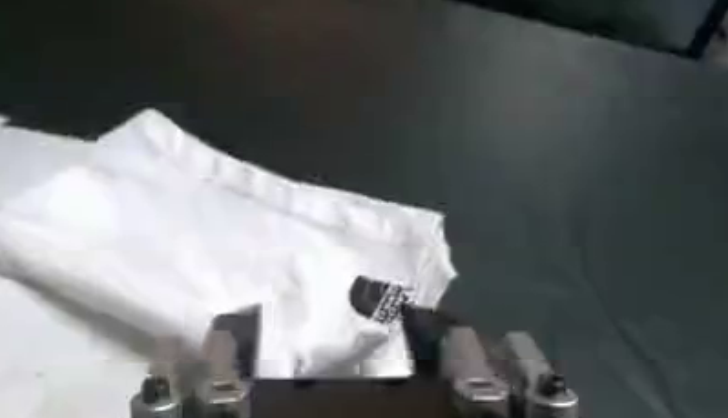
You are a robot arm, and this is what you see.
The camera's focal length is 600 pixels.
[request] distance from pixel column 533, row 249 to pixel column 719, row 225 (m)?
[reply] 0.128
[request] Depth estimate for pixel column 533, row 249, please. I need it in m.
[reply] 0.339
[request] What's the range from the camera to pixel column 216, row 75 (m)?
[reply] 0.410
